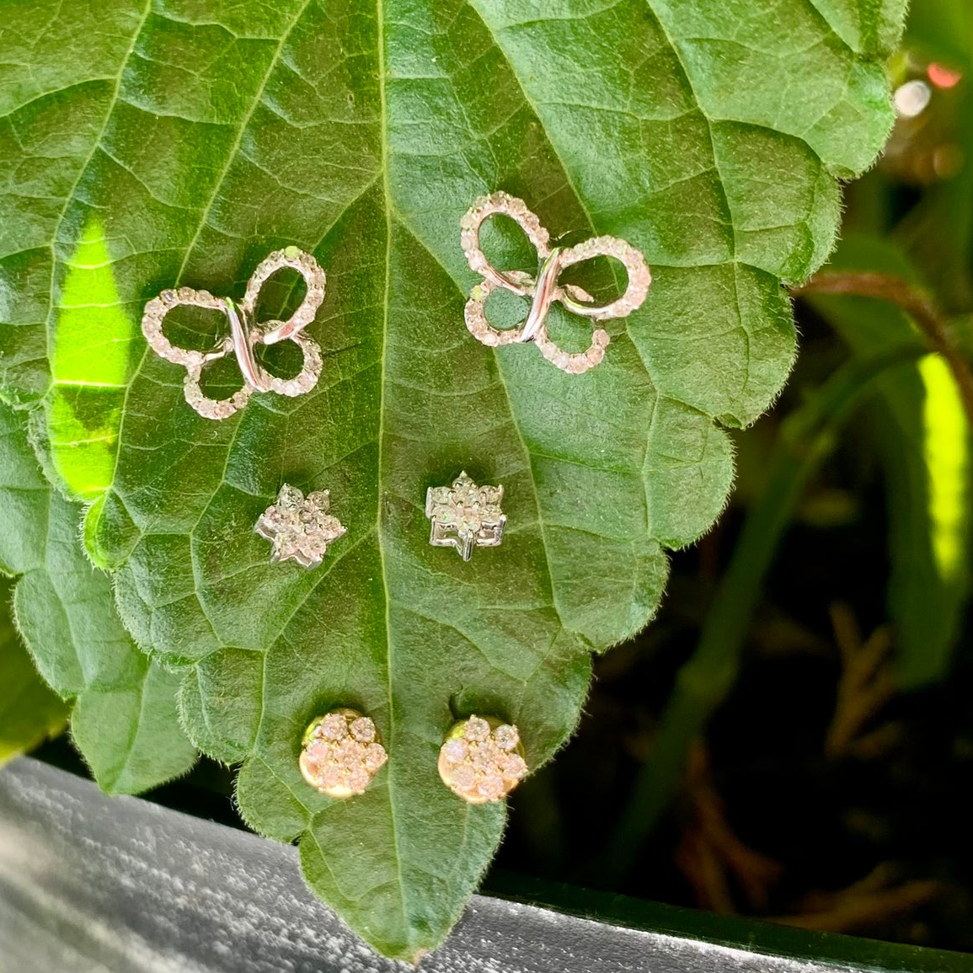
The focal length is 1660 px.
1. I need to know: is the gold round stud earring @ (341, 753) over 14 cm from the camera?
No.
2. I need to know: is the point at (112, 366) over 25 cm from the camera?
No.
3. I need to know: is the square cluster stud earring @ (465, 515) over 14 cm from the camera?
No.
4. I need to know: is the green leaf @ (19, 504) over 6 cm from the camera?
Yes.
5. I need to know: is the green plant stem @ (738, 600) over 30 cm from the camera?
No.
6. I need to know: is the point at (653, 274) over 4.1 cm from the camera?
Yes.
